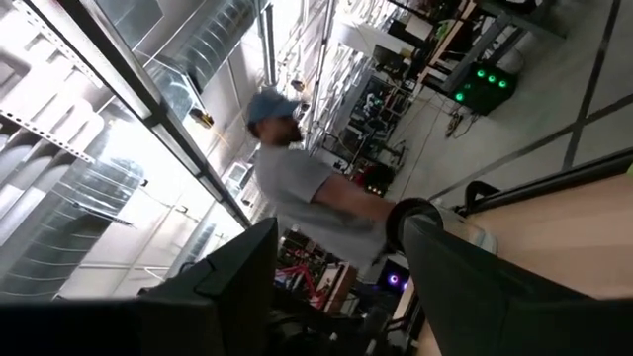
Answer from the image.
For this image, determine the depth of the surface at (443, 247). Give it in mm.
I'd estimate 81 mm.
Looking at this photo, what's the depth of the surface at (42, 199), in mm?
Around 1981 mm.
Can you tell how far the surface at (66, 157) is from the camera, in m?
Maybe 1.999 m.
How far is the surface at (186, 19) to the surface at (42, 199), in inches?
About 75.5 in apart.
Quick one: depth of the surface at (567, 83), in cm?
228.4 cm, roughly.
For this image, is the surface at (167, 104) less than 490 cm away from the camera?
yes
